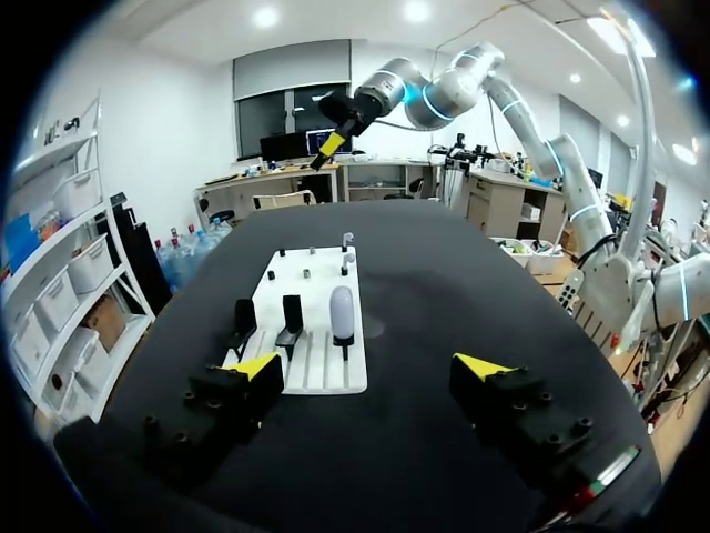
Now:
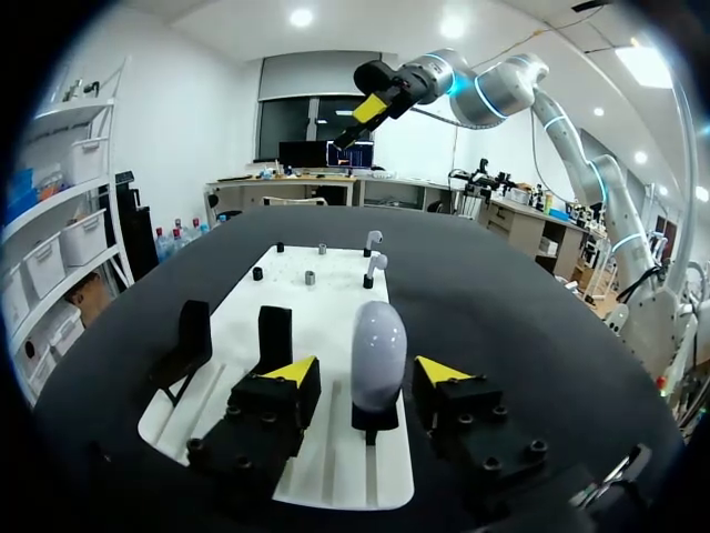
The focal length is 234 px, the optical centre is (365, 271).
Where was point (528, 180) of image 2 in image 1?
[508, 149]
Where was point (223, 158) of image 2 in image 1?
[207, 161]
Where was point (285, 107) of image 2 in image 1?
[261, 102]
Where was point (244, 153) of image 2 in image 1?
[227, 153]
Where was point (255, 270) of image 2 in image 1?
[269, 273]
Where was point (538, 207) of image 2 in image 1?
[519, 174]
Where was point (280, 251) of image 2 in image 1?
[282, 255]
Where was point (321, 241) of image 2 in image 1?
[310, 245]
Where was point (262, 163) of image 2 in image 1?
[246, 161]
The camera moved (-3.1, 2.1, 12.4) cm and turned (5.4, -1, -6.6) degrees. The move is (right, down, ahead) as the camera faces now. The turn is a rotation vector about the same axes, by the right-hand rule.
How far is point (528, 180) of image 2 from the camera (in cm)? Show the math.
Match in image 1: (508, 149)
Lens distortion: too large to triangulate
Estimated depth ≈ 249.4 cm
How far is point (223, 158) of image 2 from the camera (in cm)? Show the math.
Match in image 1: (207, 161)
Lens distortion: too large to triangulate
Estimated depth ≈ 227.5 cm
